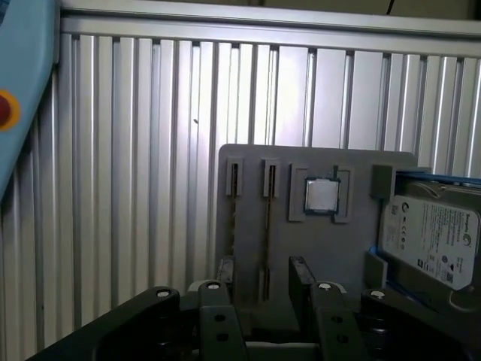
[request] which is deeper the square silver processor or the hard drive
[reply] The square silver processor.
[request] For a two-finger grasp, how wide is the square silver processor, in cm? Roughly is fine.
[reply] 3 cm.
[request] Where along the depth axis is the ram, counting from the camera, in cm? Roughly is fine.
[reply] 30 cm.
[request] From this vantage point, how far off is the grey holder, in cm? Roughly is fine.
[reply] 31 cm.
